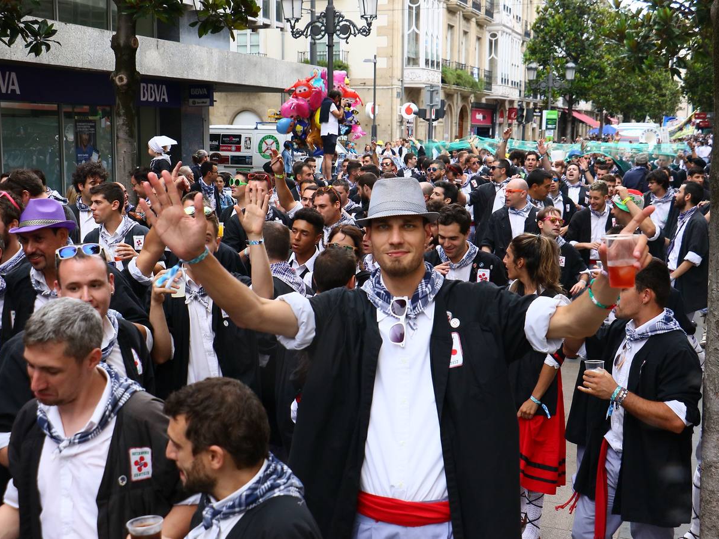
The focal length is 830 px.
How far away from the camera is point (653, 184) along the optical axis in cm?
1215

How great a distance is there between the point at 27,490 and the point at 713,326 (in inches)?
109

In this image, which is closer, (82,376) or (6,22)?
(82,376)

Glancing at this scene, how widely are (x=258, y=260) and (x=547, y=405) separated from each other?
2.20 meters

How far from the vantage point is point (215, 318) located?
16.3 ft

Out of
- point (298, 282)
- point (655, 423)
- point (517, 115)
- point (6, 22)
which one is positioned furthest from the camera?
point (517, 115)

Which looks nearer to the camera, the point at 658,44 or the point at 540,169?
the point at 658,44

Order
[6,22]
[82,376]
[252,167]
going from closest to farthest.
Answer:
[82,376] → [6,22] → [252,167]

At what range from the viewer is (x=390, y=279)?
124 inches

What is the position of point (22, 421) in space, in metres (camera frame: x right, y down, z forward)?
(-1.21, 0.55, 2.98)

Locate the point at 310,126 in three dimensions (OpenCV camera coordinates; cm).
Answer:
(-79, -232, 1347)

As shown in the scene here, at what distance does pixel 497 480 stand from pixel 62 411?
5.08 ft

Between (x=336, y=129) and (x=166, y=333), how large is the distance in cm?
917

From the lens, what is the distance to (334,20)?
16.2 metres

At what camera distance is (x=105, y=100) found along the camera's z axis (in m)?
18.7

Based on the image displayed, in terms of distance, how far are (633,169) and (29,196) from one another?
13.9 m

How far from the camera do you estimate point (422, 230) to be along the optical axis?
3.25 metres

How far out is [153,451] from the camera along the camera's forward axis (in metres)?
2.87

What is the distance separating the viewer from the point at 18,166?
16.5m

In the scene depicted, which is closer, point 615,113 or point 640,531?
point 640,531

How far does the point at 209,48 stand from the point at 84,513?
1786 centimetres

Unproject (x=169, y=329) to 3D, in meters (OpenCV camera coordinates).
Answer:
(-1.11, 0.35, 4.87)

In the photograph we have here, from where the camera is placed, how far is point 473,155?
18878 mm
